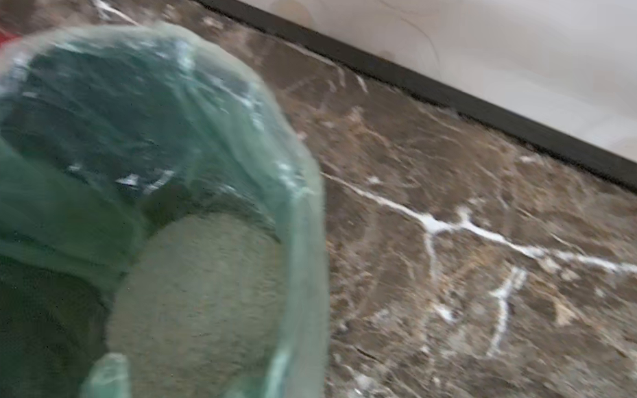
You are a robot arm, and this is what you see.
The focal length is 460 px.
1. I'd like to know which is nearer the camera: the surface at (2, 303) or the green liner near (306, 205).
The green liner near (306, 205) is the nearer one.
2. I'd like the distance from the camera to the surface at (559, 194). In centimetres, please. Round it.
I'd say 43 centimeters.
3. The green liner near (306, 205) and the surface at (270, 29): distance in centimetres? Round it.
That's roughly 40 centimeters.
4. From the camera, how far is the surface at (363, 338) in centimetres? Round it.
It's roughly 40 centimeters from the lens.
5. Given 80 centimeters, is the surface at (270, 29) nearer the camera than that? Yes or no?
yes
